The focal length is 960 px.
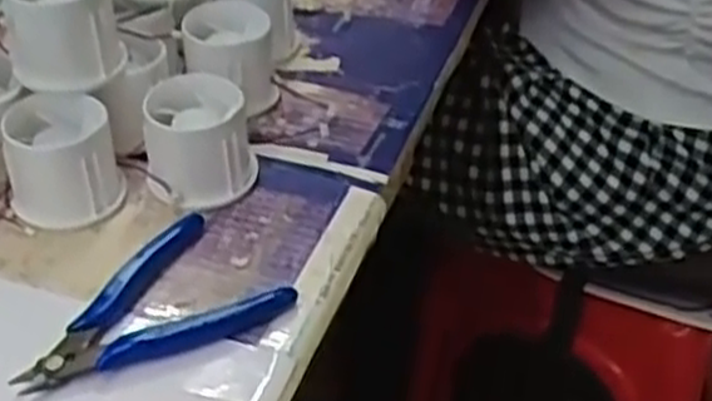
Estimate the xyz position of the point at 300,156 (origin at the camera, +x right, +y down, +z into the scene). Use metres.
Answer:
(-0.031, -0.025, 0.537)

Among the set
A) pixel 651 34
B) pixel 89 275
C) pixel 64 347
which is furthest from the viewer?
pixel 651 34

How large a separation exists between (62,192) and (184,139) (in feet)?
0.216

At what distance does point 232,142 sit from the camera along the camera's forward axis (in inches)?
19.38

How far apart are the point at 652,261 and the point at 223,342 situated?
1.580 ft

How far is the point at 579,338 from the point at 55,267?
567 mm

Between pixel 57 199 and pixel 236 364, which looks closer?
pixel 236 364

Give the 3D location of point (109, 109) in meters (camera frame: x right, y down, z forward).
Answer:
(-0.131, -0.048, 0.509)

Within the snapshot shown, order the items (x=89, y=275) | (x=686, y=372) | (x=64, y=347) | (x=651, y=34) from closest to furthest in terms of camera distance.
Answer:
(x=64, y=347) < (x=89, y=275) < (x=651, y=34) < (x=686, y=372)

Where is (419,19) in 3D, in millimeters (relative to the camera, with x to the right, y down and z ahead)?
(44, -127, 674)

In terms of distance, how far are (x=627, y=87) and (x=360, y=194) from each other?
12.77 inches

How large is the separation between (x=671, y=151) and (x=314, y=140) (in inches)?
13.36

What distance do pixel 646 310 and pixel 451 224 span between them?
0.182m

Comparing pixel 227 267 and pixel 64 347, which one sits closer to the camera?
pixel 64 347

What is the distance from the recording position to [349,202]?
1.650ft

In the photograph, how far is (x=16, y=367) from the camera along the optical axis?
41.2cm

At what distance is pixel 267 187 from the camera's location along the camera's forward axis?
51.7 cm

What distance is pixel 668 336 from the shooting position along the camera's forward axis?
2.920 feet

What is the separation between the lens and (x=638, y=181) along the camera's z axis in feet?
2.464

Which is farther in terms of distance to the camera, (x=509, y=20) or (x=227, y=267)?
(x=509, y=20)

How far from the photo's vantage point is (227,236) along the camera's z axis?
48.7cm

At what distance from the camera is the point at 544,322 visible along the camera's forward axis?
892mm

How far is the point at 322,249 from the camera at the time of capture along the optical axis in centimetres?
47.6
